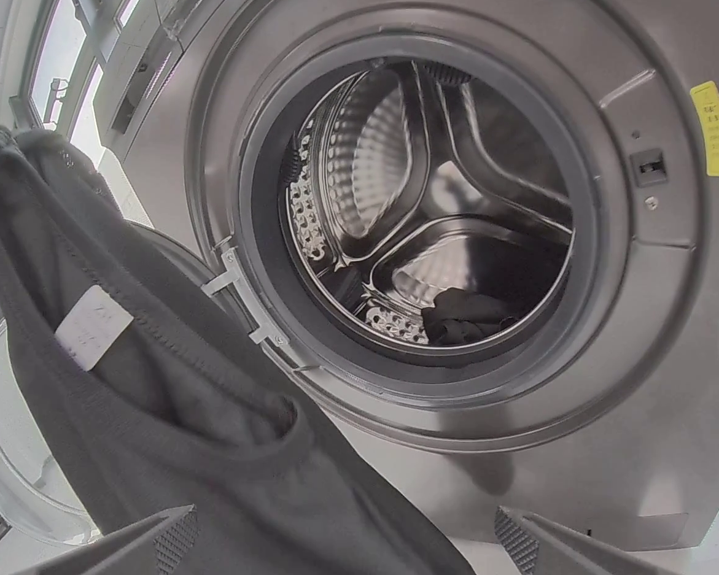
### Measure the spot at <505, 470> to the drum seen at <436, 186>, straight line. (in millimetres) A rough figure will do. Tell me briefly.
Approximately 409 mm.

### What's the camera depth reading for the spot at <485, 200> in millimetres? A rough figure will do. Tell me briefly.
Looks like 472 mm.

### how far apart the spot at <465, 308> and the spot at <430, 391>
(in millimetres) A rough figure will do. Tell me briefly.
roughly 124 mm

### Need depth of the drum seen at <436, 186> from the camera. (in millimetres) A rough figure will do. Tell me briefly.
Around 496 mm.

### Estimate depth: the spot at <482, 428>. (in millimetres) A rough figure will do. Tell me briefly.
Somewhere near 296 mm.

